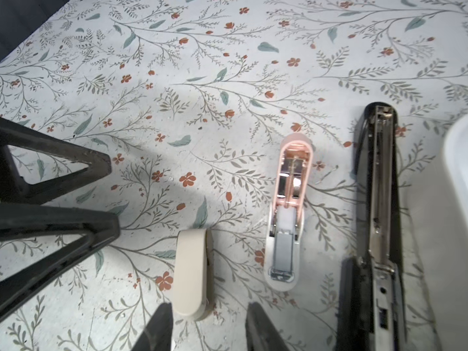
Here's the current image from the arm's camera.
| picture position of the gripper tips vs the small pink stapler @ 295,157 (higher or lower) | lower |
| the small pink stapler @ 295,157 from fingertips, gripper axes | 6.5 centimeters to the right; 3.2 centimeters up; 9.3 centimeters forward |
